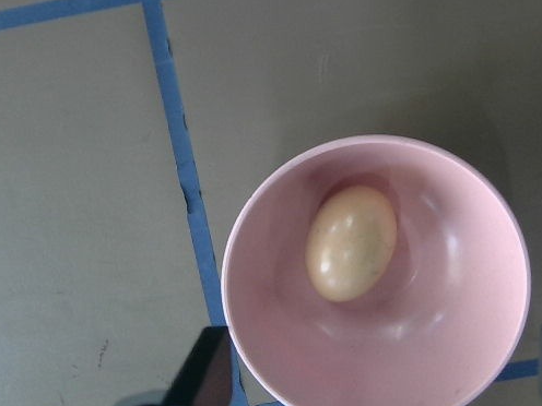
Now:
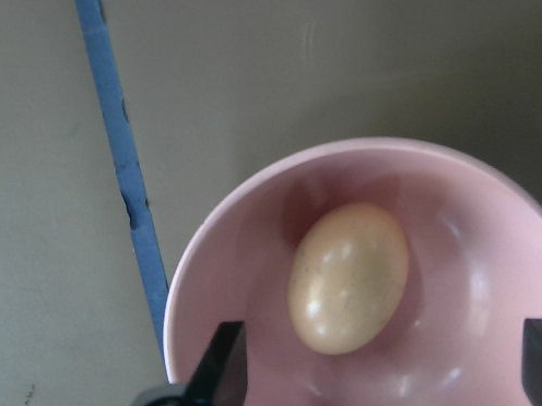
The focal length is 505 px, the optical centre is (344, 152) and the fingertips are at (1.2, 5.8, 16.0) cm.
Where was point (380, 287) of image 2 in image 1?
[374, 250]
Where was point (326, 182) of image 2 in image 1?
[335, 171]
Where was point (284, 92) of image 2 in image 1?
[305, 106]
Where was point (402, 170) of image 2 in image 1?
[392, 161]
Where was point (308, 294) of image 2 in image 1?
[321, 256]
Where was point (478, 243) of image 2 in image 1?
[451, 218]
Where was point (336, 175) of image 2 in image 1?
[342, 164]
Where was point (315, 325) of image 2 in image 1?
[326, 280]
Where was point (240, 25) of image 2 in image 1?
[273, 57]
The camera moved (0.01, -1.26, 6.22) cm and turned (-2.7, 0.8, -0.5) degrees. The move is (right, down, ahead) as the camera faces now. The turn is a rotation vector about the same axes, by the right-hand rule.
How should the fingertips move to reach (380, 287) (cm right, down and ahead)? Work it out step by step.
Same point in image 1: (374, 250)
Lens distortion: small
Without the rotation = (374, 250) rotated by (2.7, -0.8, 0.5) degrees = (366, 226)
Disparity in y = 226 - 287 = -61 px
Pixels from centre = 226 - 152 = 74 px
Depth = (focal length × move down - pixels from centre × move ahead) / disparity = (505 × (-1.26) - 74 × 6.22) / (-61) = (-636.3 - 460.28) / (-61) = -1096.58 / (-61) = 18.0 cm
Right of the camera = (x - centre x) × depth / focal length = (380 - 344) × 18.0 / 505 = 1.3 cm
Down from the camera = (y - centre y) × depth / focal length = (287 - 152) × 18.0 / 505 = 4.8 cm
From the fingertips = (right, down, depth) - fingertips = (1.3, 4.8, 18.0) - (1.2, 5.8, 16.0) = (0.1, -1.0, 2.0) cm
If I closed now, would that point be between the fingertips? no
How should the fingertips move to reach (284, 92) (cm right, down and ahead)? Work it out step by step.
Same point in image 1: (305, 106)
Lens distortion: small
Without the rotation = (305, 106) rotated by (2.7, -0.8, 0.5) degrees = (298, 81)
Disparity in x = 298 - 284 = 14 px
Pixels from centre = 298 - 344 = -46 px
Depth = (focal length × move right - pixels from centre × move ahead) / disparity = (505 × 0.01 - (-46) × 6.22) / 14 = (5.05 - (-286.12)) / 14 = 291.17 / 14 = 20.8 cm
Right of the camera = (x - centre x) × depth / focal length = (284 - 344) × 20.8 / 505 = -2.5 cm
Down from the camera = (y - centre y) × depth / focal length = (92 - 152) × 20.8 / 505 = -2.5 cm
From the fingertips = (right, down, depth) - fingertips = (-2.5, -2.5, 20.8) - (1.2, 5.8, 16.0) = (-3.7, -8.3, 4.8) cm
If I closed now, would that point be between the fingertips? no
